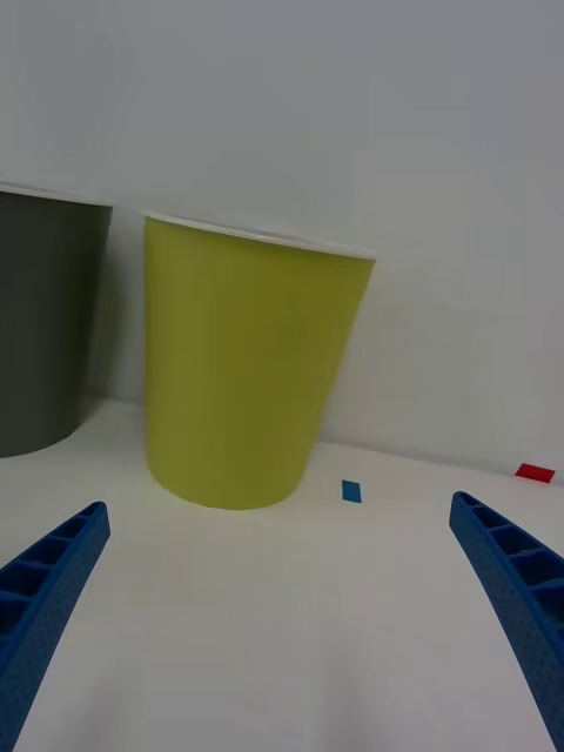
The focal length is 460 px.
Compared to 100 millimeters, is the light green bin at pixel x=241, y=368 wider?
Answer:
Yes
I want to know how far the light green bin at pixel x=241, y=368 is from the camera.
Answer:
349 millimeters
How far from the camera would you say the gray bin at pixel x=46, y=319 is?
Answer:
384 millimeters
